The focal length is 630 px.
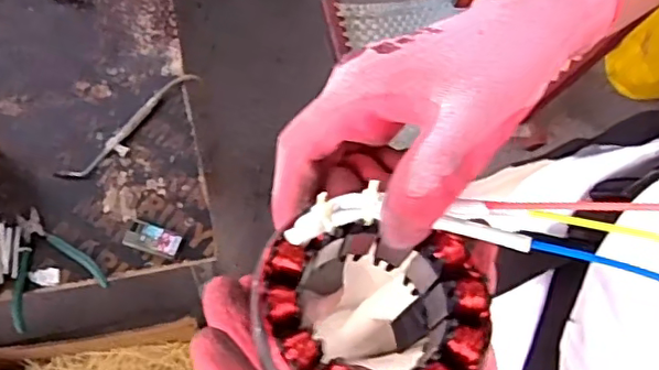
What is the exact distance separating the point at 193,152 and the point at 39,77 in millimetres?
260

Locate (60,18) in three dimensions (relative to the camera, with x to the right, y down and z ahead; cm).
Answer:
(-40.3, -25.0, 90.8)

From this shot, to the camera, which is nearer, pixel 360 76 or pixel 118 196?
pixel 360 76

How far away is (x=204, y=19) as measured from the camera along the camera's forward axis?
1603mm

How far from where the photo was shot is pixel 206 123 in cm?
146.2

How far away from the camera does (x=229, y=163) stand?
1446mm

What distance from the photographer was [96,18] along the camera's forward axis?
911 millimetres

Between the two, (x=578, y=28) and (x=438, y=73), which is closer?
(x=438, y=73)

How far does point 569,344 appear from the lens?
36.4 centimetres

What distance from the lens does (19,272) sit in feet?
2.390

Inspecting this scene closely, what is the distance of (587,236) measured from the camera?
40.1cm

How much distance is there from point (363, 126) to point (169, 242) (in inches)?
21.79

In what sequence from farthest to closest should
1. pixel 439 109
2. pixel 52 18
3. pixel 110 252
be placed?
pixel 52 18
pixel 110 252
pixel 439 109

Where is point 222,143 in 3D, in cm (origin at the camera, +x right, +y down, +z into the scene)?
(-25.3, -9.8, 145.8)

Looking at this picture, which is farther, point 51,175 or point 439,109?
point 51,175

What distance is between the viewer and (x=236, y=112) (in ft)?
4.914

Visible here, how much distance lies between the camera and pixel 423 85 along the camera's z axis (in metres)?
0.242

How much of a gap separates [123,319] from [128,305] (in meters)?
0.027

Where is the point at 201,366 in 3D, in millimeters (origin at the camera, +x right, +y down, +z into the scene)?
(-46, 64, 220)

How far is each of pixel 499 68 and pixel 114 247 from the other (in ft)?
2.050

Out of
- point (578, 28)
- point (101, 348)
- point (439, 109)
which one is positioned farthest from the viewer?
point (101, 348)

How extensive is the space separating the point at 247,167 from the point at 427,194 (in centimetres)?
126.3

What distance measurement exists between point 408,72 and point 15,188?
2.273ft
